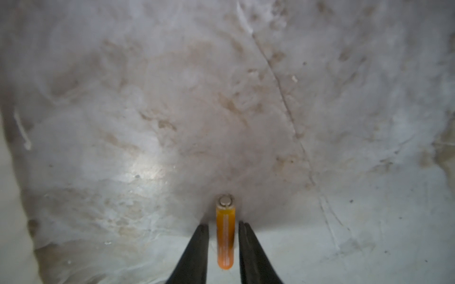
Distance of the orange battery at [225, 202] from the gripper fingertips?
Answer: Looks like 0.023 metres.
